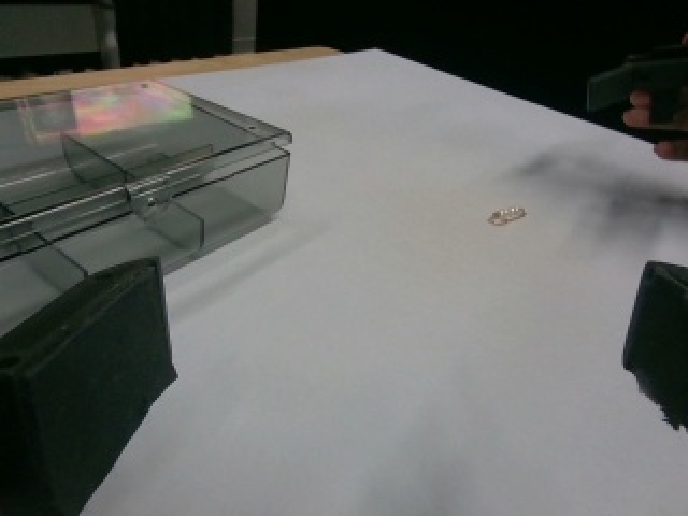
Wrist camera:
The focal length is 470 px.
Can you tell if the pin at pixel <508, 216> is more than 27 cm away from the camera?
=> Yes
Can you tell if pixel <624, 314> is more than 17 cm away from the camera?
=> Yes
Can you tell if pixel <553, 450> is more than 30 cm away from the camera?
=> No
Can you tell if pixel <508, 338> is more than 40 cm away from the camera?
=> No
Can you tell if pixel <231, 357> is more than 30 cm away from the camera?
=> No
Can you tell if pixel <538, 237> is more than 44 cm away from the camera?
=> No
